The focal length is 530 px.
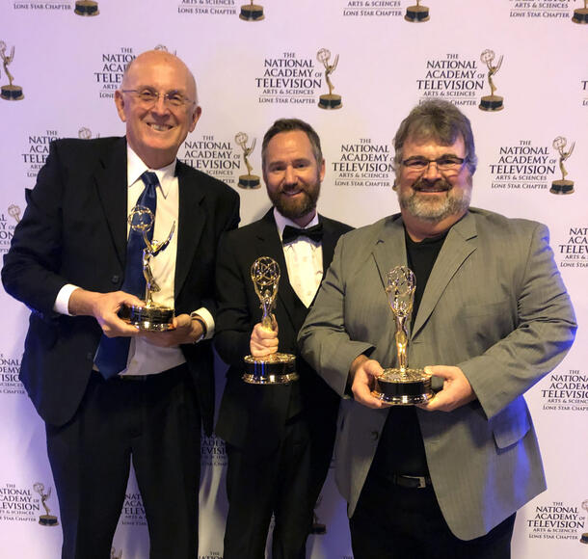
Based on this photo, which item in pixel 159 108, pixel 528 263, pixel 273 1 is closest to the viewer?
pixel 528 263

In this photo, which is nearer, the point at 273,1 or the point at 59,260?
the point at 59,260

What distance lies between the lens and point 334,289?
192cm

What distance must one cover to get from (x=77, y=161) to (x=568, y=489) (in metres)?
2.91

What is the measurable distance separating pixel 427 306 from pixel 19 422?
2426 mm

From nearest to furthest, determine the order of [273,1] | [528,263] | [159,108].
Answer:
1. [528,263]
2. [159,108]
3. [273,1]

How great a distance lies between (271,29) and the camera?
266cm

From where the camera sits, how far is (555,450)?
110 inches

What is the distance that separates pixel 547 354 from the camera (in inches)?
64.2

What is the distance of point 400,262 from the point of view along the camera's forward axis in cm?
179

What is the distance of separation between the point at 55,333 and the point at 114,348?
264mm

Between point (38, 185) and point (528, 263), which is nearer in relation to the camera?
point (528, 263)

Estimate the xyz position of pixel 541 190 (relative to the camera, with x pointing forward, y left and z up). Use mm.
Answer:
(2713, -1276, 460)

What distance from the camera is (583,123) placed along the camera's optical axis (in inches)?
105

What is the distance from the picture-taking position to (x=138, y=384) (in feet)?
6.98

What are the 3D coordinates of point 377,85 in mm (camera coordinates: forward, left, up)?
(2686, -426, 992)

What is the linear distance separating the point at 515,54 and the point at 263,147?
1.39 meters

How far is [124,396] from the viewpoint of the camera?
2113mm

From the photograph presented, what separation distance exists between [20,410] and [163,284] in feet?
4.83

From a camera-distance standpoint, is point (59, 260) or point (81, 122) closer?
point (59, 260)

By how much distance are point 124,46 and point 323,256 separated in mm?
1578

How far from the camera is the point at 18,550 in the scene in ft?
9.82

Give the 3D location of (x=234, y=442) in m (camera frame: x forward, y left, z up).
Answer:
(2.11, 0.24, -0.66)
